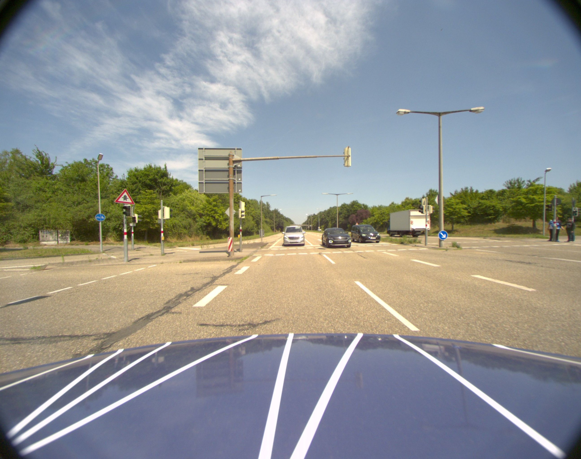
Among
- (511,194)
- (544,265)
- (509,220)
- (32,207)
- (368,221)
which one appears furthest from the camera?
(368,221)

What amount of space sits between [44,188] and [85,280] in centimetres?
2808

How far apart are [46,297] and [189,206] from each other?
29.6 meters

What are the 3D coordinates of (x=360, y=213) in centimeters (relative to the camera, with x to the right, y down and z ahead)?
(2513, -671, 7454)

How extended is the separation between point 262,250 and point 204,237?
1968cm

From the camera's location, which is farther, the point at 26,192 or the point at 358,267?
the point at 26,192

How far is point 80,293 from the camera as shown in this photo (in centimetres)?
577

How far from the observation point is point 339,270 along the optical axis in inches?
314

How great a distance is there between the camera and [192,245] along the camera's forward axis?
70.9 ft

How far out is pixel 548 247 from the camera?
44.1ft

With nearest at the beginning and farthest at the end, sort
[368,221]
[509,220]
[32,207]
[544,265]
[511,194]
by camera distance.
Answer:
1. [544,265]
2. [32,207]
3. [509,220]
4. [511,194]
5. [368,221]

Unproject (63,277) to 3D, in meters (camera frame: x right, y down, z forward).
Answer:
(-8.86, 1.76, 7.91)

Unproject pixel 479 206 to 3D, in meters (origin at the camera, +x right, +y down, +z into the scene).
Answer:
(32.93, -4.36, 35.85)

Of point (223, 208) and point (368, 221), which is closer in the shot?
point (223, 208)

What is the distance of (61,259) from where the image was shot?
13.2 meters

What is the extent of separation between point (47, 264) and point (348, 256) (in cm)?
1700

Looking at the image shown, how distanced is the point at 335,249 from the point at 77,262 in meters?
16.3

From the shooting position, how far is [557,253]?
10.7 m

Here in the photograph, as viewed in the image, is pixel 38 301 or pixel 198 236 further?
pixel 198 236

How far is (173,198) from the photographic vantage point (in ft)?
118

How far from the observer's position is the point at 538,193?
28125 millimetres

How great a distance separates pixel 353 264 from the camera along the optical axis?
9.33 metres

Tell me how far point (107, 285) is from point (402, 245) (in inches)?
723
